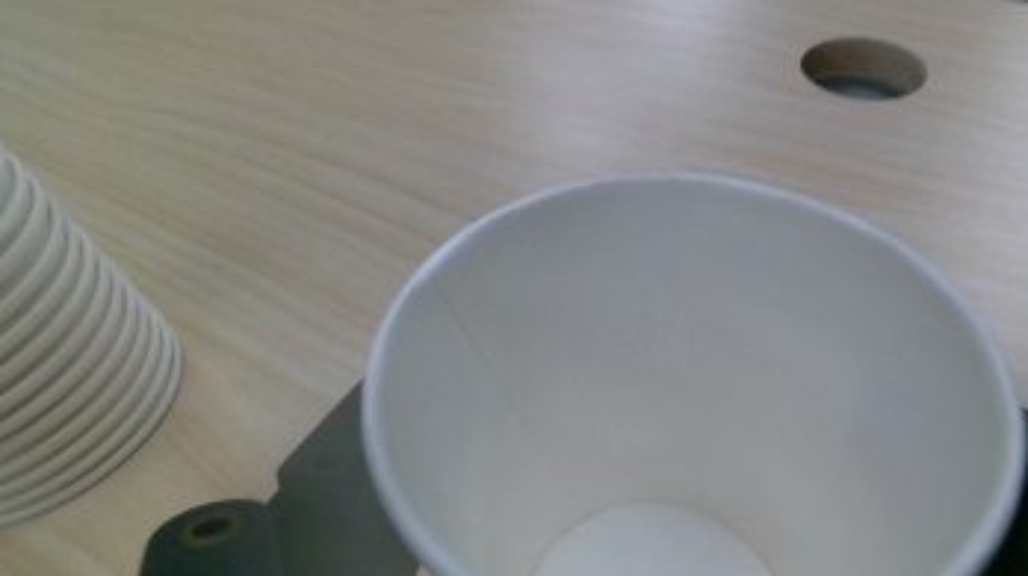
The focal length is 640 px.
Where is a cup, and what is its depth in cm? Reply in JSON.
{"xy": [695, 432], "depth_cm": 11.4}
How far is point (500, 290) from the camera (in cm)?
8.7
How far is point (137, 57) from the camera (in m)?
0.30
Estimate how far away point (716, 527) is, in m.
0.13
